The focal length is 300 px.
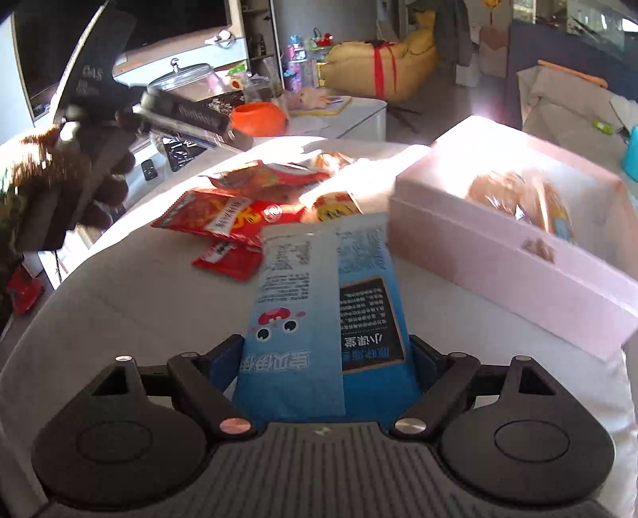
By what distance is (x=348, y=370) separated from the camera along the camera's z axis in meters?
0.11

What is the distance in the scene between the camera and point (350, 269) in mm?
146

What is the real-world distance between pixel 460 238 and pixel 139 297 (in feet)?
0.83

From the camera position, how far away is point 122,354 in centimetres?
17.8

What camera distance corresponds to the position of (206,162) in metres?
0.41

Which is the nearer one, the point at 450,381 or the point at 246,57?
the point at 450,381

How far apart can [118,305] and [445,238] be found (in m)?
0.27

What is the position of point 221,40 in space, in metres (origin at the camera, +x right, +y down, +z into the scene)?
(-0.781, -1.757, 1.665)

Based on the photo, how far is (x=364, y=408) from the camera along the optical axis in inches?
3.99

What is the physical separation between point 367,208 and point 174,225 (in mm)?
185

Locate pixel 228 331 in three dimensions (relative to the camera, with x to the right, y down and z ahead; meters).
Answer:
(-0.064, 0.042, 0.190)

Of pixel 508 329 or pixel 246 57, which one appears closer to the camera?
pixel 508 329

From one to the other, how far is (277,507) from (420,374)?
0.09 metres

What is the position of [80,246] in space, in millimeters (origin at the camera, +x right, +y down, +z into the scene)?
(-429, -41, 393)

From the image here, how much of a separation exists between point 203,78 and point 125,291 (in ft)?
2.41

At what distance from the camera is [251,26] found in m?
1.88

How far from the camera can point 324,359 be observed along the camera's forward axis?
117mm

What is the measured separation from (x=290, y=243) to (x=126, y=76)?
2009 mm

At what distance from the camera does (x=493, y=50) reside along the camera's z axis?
176.0 centimetres

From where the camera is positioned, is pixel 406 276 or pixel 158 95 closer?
pixel 158 95

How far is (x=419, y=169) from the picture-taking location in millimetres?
207

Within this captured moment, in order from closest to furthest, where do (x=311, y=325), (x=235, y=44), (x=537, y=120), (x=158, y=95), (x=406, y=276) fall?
(x=311, y=325), (x=158, y=95), (x=406, y=276), (x=537, y=120), (x=235, y=44)

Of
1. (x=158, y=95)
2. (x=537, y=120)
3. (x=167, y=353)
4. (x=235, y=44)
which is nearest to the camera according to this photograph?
(x=158, y=95)
